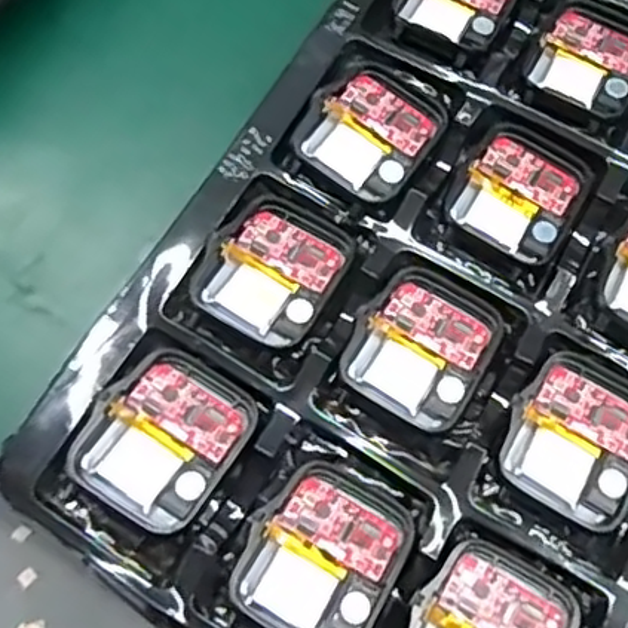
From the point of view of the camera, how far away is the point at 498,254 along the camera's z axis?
241 mm

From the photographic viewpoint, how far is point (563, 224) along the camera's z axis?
0.24 m

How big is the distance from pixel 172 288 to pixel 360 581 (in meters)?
0.10

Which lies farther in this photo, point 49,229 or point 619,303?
point 49,229

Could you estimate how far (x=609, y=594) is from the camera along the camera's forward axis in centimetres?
21.1

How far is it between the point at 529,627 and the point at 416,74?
16.8cm

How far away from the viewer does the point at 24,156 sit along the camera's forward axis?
0.922 feet

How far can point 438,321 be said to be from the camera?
23.8 centimetres

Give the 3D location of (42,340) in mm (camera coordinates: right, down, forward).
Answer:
(-84, 7, 272)

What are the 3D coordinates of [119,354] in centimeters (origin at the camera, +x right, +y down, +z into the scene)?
(-5.3, 1.0, 23.7)

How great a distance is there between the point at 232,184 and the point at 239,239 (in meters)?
0.02

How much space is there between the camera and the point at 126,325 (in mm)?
240

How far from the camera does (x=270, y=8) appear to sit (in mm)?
308

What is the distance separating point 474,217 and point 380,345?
1.90 inches

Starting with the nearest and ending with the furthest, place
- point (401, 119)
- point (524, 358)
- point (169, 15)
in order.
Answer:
1. point (524, 358)
2. point (401, 119)
3. point (169, 15)

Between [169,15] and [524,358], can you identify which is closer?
[524,358]

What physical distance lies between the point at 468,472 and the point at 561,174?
9.6 centimetres

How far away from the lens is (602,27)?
26.2 cm

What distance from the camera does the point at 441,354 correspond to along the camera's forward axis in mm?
236

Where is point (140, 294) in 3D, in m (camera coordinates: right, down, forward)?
(-0.048, -0.006, 0.242)

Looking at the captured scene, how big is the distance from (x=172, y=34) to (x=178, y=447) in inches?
5.89

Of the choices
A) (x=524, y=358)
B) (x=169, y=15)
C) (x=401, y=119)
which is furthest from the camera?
(x=169, y=15)
